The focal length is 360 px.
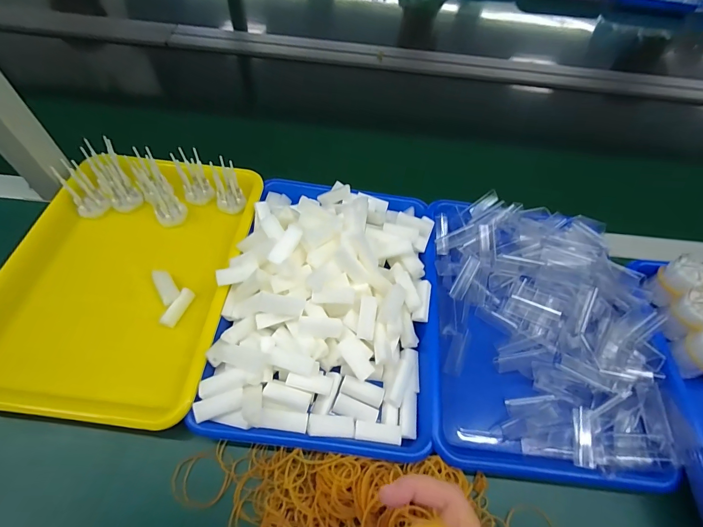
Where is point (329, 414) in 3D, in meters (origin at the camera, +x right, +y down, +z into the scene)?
(-0.022, 0.151, 0.360)

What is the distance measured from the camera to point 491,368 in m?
0.420

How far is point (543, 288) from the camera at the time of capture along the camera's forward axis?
44.6 centimetres

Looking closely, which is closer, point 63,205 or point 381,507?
point 381,507

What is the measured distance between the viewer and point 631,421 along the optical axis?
371 mm

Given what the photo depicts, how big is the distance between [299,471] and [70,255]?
1.235 ft

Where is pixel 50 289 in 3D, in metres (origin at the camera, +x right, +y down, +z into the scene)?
(-0.351, 0.030, 0.421)

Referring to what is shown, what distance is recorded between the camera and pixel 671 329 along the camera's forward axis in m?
0.412

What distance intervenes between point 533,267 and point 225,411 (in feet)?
1.273

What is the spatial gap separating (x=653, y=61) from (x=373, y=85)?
120.0cm

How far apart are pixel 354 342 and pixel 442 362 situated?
10.7 cm

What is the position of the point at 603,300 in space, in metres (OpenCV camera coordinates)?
(0.290, 0.043, 0.416)

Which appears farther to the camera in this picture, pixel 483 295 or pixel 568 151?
pixel 568 151

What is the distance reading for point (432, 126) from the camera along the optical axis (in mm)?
1887

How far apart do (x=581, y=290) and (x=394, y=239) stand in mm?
227

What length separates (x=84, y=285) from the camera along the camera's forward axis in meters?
0.441

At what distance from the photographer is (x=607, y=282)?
1.405ft

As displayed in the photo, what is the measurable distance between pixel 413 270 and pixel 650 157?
4.509 feet

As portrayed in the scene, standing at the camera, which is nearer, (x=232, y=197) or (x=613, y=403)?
(x=613, y=403)

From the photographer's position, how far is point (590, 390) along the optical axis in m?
0.387

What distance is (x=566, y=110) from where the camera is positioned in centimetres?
178.0

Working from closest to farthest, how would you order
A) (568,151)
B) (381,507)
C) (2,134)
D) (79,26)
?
(381,507) → (2,134) → (79,26) → (568,151)

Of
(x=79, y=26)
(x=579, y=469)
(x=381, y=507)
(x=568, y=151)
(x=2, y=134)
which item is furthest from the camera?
(x=568, y=151)
